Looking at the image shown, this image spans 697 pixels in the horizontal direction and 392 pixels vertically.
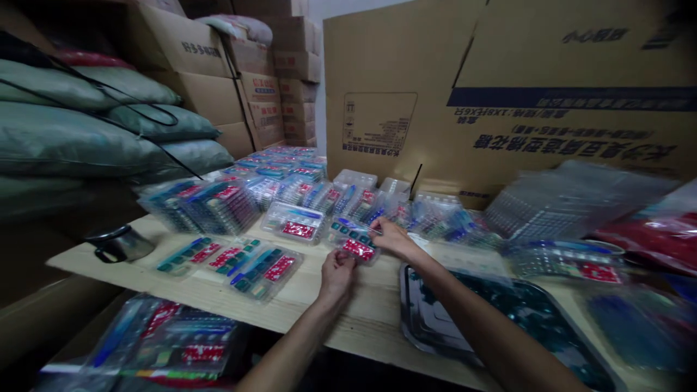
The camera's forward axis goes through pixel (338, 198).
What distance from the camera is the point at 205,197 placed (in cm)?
47.2

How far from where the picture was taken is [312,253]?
487mm

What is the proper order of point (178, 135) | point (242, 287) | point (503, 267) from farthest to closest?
point (178, 135) > point (503, 267) > point (242, 287)

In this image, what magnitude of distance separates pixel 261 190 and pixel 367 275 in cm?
51.8

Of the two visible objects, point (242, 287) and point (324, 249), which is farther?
point (324, 249)

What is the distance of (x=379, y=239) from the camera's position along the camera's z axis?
33.6cm

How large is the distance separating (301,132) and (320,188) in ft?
5.72

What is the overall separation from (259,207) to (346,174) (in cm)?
37.2

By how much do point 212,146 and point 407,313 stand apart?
4.491 ft

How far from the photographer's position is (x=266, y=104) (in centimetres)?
153.8

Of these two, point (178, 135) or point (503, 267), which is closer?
point (503, 267)

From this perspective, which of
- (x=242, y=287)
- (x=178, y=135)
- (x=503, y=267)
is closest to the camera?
(x=242, y=287)

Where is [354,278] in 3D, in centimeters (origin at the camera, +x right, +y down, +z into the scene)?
(4.0, 25.9, 42.5)

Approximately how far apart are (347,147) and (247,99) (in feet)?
4.01

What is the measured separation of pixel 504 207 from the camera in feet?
1.64

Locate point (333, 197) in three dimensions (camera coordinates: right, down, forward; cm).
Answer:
(-2.0, -0.5, 64.1)

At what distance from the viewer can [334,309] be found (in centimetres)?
28.5

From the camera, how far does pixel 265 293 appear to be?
36.5cm

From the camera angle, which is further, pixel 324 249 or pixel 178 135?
pixel 178 135

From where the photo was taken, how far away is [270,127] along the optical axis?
5.627 ft

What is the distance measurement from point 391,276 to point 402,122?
23.81 inches

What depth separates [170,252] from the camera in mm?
490

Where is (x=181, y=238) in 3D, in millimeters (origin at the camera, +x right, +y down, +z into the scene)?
(-510, 174, 562)
